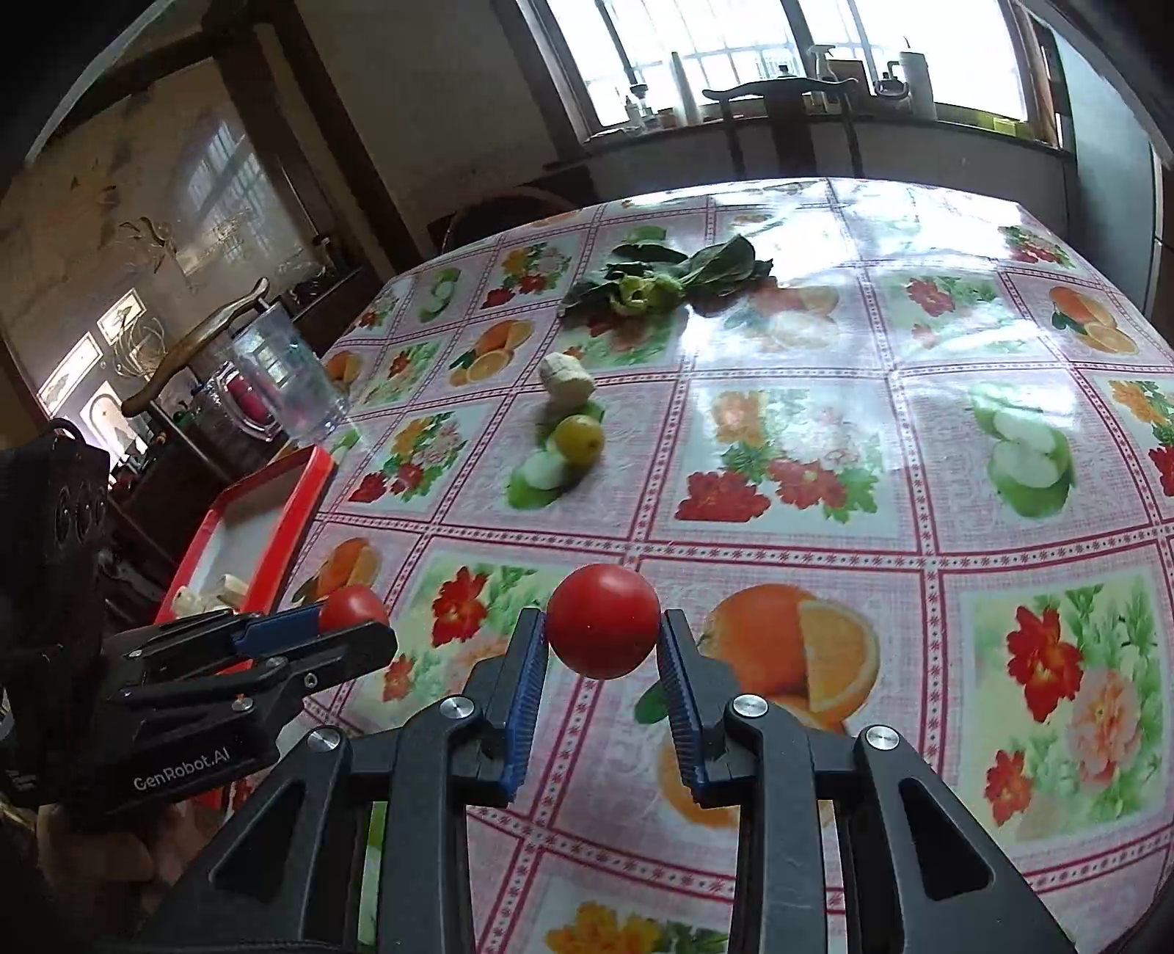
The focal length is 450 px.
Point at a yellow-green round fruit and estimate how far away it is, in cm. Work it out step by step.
Pixel: (577, 435)
Opposite edges: (556, 427), (602, 450)
Size in the image = sqrt((602 - 556)^2 + (450 - 427)^2) = 51 px
Real size ≈ 2.6 cm
Distance = focal length * real size / size in the image = 450 * 2.6 / 51 = 22.9 cm
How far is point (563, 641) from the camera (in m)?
0.113
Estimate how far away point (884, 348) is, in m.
0.218
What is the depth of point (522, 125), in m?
1.206
